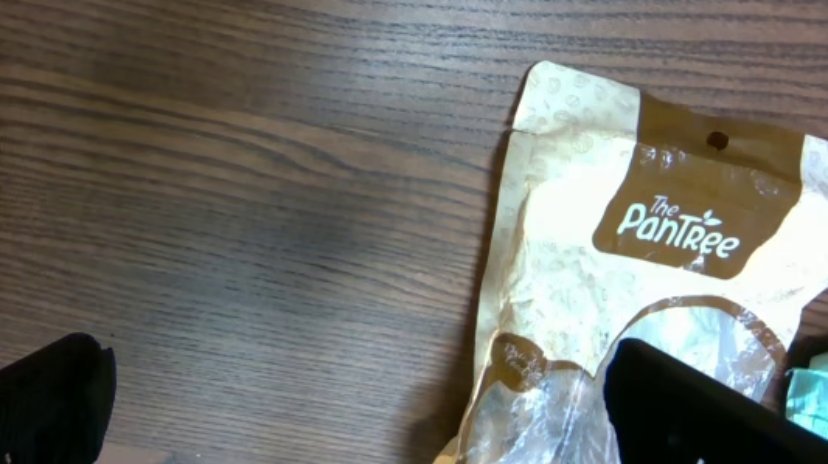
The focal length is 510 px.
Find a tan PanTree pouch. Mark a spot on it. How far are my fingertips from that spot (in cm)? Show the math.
Where the fingertips would meet: pixel (341, 364), depth ≈ 9.5 cm
Tan PanTree pouch: pixel (667, 228), depth ≈ 19.4 cm
Ahead = object depth - fingertip depth = 19.4 - 9.5 = 9.9 cm
Right of the fingertips ≈ 12.5 cm
Down from the fingertips ≈ -1.7 cm
Straight-line distance = sqrt(ahead^2 + right^2 + down^2) = sqrt(9.9^2 + 12.5^2 + (-1.7)^2) = 16.0 cm
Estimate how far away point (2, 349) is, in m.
0.213
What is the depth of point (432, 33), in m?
0.183
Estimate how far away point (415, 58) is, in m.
0.186
